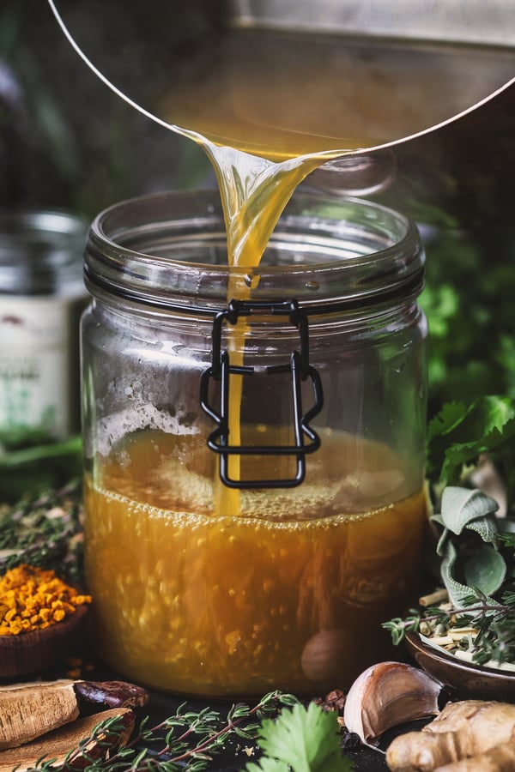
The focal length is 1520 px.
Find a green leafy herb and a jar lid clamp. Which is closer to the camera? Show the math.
Green leafy herb: at (472, 544), depth ≈ 46.5 cm
Jar lid clamp: at (298, 376), depth ≈ 42.2 cm
Comparison: 42.2 < 46.5
Closer: jar lid clamp
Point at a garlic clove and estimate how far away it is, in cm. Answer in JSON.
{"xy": [389, 699], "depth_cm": 43.3}
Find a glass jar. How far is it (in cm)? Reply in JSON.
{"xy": [251, 442], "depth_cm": 44.5}
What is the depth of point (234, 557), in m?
0.44
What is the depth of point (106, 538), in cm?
46.3
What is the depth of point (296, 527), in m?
0.44
